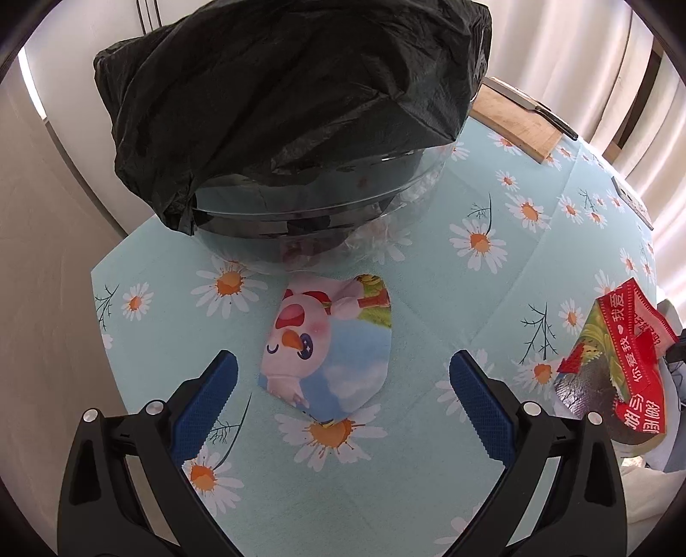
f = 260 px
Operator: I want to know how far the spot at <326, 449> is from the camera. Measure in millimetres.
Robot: 147 mm.
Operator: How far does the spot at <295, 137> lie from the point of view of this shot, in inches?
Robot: 2.7 in.
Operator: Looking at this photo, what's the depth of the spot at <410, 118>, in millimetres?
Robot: 75 mm.
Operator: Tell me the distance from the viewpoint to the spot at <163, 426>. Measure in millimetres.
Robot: 58 mm.
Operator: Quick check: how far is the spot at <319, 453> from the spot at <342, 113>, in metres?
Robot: 0.181 m.
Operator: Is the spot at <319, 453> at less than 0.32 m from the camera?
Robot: Yes.
